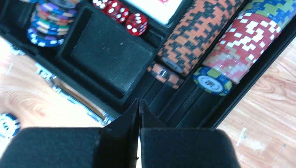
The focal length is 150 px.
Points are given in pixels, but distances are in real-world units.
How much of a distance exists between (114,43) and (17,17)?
0.13 meters

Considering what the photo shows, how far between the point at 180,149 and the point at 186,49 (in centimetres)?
12.2

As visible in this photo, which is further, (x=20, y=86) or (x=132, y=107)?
(x=20, y=86)

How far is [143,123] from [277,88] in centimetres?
18.2

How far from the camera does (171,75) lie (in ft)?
0.50

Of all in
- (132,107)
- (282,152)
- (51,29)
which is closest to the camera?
(132,107)

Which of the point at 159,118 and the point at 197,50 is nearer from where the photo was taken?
the point at 197,50

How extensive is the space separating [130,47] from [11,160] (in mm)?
169

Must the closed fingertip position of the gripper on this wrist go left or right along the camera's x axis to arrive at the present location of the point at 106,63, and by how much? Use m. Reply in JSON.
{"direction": "left", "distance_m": 0.047}

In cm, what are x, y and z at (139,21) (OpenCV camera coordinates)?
(-0.8, -6.7, 16.2)

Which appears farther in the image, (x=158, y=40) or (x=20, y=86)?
(x=20, y=86)

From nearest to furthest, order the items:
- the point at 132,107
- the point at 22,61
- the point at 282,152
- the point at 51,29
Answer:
the point at 132,107, the point at 51,29, the point at 282,152, the point at 22,61

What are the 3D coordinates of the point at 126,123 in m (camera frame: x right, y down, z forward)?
(-0.012, 0.023, 0.086)

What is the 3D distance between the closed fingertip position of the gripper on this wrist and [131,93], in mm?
46

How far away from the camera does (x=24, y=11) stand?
191mm

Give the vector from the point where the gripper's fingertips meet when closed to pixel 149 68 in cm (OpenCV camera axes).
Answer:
(0.9, -3.5, 1.3)

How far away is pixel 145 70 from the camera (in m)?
0.18

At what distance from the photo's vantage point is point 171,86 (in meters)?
0.15

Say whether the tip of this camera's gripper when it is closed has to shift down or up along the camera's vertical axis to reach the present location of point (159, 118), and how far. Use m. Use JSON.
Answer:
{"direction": "down", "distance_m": 0.025}

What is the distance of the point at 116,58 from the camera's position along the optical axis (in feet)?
0.63

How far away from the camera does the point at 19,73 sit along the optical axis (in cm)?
22.7

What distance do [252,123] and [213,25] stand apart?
0.14 metres

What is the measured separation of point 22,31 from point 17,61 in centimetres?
6.4

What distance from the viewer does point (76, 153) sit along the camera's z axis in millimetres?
31

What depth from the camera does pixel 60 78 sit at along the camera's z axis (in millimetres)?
176

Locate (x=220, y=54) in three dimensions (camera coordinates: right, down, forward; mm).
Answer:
(70, -27, 141)

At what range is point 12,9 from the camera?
0.618 feet
